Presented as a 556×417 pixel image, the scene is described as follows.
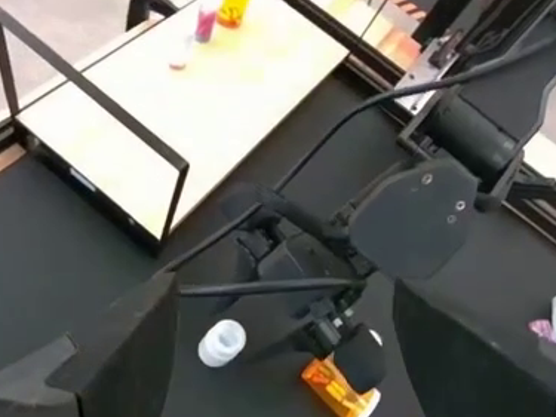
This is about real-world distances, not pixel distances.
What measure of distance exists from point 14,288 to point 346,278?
1.036 feet

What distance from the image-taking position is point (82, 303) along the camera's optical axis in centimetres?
45.3

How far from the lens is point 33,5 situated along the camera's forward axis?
1.659 m

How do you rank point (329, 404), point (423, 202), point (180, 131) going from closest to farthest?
point (423, 202), point (329, 404), point (180, 131)

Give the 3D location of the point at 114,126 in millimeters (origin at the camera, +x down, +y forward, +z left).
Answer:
(-87, 501, 174)

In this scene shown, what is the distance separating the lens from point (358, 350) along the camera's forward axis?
1.179 ft

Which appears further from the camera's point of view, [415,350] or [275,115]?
[275,115]

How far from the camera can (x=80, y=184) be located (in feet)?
1.577

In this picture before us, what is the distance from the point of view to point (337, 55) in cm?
67.7

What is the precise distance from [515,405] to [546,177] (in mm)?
704

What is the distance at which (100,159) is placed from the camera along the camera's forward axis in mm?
478

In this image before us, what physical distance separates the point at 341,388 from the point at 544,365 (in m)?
0.434

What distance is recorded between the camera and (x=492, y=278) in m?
0.637

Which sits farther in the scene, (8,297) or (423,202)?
(8,297)

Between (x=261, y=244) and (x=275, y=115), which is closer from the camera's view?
(x=261, y=244)

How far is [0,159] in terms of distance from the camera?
19.22 inches

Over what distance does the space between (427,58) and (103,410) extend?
802mm

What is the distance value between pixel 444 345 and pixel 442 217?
0.692ft

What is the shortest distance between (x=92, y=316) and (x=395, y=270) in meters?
0.303

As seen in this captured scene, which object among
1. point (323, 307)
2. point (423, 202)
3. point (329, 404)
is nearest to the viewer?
point (423, 202)

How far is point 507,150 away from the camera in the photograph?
1.114 feet

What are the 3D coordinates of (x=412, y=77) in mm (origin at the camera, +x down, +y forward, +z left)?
(-196, 737, -201)

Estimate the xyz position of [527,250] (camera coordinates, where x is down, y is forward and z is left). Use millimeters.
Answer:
(57, 681, -341)
